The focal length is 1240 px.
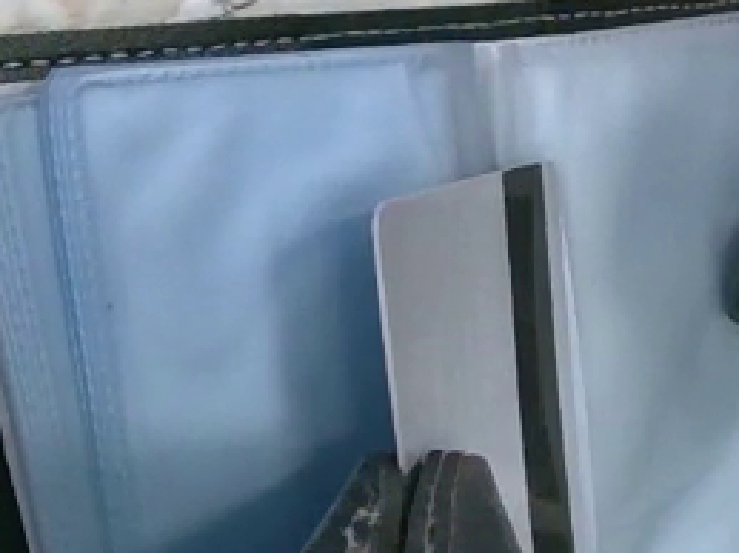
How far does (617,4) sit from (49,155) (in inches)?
3.72

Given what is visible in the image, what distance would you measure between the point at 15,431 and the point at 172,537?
0.071ft

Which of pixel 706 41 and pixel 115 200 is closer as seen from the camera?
pixel 115 200

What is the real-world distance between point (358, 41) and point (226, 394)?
48 mm

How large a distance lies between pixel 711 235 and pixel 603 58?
37 mm

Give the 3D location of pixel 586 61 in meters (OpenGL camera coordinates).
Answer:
(0.032, 0.031, -0.180)

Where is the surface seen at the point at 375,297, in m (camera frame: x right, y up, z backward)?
(0.001, -0.003, -0.155)

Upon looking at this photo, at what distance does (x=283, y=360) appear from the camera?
14.8 centimetres

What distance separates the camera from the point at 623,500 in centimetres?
19.1

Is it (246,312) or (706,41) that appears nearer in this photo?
(246,312)

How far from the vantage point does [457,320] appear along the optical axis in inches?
6.35

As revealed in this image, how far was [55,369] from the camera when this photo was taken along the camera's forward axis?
132 mm

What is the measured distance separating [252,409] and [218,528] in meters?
0.014

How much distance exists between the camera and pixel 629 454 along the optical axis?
0.626 ft

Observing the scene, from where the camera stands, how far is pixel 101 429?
135 mm

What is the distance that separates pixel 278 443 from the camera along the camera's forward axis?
0.148m

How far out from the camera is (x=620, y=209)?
7.34 inches

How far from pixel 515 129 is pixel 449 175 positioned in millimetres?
15

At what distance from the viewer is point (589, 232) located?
7.18 inches

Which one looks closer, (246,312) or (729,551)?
(246,312)

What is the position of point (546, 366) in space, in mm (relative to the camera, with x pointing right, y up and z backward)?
(25, -13, -174)
